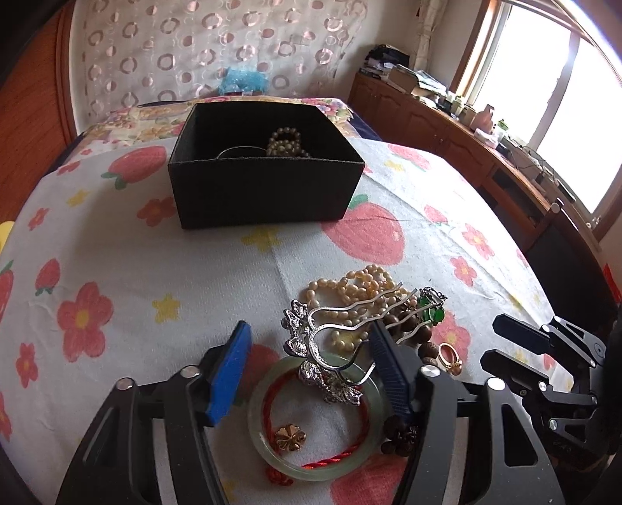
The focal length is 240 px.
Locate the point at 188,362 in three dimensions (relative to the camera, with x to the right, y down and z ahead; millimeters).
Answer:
(-65, 53, 109)

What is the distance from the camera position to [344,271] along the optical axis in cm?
16.7

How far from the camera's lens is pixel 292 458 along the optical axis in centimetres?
9.0

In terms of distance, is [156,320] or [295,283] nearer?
[156,320]

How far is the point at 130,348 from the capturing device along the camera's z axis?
10.2 centimetres

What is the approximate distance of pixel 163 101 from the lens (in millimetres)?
905

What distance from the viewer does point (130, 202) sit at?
16.2 cm

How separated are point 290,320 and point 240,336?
0.086 feet

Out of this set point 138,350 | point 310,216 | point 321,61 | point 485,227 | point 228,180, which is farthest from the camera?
point 321,61

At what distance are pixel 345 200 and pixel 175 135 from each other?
0.934m

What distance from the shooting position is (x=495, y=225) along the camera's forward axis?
282 millimetres

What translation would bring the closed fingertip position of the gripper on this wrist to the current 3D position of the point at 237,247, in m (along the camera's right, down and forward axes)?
(-0.050, -0.046, 0.029)

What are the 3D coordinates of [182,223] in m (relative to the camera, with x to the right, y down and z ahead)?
(-0.089, -0.029, 0.149)

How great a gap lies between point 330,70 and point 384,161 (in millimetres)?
1989

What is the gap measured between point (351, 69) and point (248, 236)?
2284 mm

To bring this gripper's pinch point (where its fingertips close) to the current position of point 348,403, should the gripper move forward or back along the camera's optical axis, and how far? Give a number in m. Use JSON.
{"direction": "back", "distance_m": 0.028}

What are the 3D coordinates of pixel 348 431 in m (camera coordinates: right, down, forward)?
(0.021, 0.090, 0.104)

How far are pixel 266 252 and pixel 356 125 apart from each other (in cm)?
121.2

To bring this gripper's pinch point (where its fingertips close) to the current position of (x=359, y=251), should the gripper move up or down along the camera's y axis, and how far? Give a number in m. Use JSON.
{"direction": "up", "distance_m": 0.044}

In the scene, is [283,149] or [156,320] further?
[283,149]

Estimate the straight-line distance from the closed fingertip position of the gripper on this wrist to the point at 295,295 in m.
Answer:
0.025

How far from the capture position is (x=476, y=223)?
0.262m

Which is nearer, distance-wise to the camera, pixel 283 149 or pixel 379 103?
pixel 283 149

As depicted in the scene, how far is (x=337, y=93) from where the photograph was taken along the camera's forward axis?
1779 mm

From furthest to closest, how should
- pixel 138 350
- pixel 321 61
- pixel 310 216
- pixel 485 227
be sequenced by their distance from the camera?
pixel 321 61
pixel 485 227
pixel 310 216
pixel 138 350

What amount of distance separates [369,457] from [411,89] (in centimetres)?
186.3

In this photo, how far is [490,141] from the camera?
92.4cm
